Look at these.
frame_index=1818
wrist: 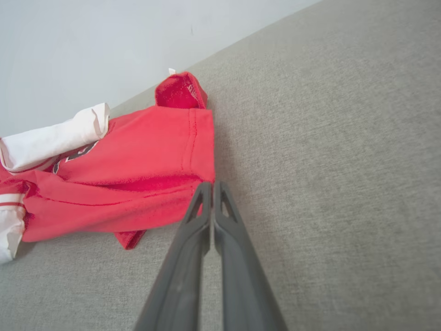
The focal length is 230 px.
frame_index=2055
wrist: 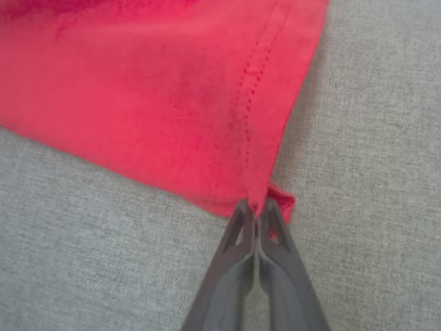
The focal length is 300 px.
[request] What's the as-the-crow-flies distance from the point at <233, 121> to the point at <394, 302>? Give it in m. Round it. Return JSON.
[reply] {"result_m": 0.08}
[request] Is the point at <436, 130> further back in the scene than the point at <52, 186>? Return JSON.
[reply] {"result": false}
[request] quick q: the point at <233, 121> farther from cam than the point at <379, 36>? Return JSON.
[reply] {"result": false}
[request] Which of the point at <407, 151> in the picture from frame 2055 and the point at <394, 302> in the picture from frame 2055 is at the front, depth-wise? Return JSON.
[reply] {"result": "point at <394, 302> in the picture from frame 2055"}
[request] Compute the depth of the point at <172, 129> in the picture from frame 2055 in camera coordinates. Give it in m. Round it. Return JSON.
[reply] {"result_m": 0.13}
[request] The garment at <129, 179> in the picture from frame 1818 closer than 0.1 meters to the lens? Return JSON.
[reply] {"result": false}
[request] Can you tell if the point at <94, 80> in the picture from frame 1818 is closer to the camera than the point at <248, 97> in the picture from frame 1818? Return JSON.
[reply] {"result": false}
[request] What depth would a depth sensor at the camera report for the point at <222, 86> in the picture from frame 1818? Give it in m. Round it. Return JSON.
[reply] {"result_m": 0.23}
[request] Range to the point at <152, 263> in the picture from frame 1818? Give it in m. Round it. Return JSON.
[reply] {"result_m": 0.14}
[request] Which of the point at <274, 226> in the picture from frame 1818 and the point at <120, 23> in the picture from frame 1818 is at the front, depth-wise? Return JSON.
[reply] {"result": "point at <274, 226> in the picture from frame 1818"}
